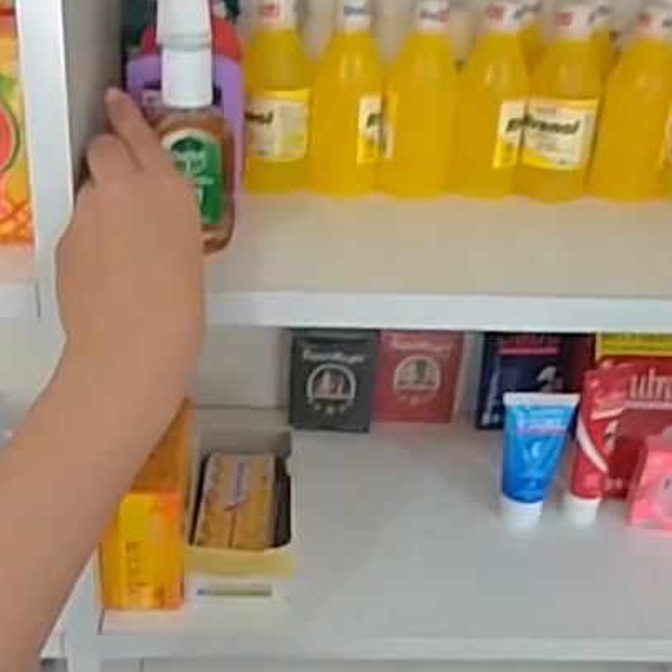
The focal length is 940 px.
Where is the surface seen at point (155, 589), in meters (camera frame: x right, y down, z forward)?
(-0.106, 0.148, 0.544)

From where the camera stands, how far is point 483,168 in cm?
58.0

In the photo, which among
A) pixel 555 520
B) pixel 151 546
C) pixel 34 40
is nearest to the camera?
pixel 34 40

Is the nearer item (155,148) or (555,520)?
(155,148)

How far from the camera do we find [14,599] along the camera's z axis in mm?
324

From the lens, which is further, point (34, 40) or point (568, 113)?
point (568, 113)

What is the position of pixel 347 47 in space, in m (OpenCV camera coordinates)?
(0.006, -0.164, 0.541)

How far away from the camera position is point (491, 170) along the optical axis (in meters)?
0.580

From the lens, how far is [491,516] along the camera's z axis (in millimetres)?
650

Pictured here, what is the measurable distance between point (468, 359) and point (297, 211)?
8.91 inches

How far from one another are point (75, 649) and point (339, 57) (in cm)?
37.2

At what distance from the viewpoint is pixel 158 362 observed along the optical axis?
1.206 feet

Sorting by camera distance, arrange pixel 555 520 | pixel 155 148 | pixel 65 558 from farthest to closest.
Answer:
pixel 555 520
pixel 155 148
pixel 65 558

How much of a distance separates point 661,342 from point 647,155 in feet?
0.516

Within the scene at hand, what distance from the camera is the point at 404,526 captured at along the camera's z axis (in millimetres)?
615

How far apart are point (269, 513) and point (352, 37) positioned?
291mm

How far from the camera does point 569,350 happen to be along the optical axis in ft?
2.403

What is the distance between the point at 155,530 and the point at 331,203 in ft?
0.721

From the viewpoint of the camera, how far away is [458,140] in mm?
571

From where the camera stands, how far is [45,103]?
1.305ft

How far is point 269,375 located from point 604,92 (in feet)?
1.056

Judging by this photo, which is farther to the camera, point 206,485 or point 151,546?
point 206,485

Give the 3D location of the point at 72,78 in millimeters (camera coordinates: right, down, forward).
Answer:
(-113, -110, 400)
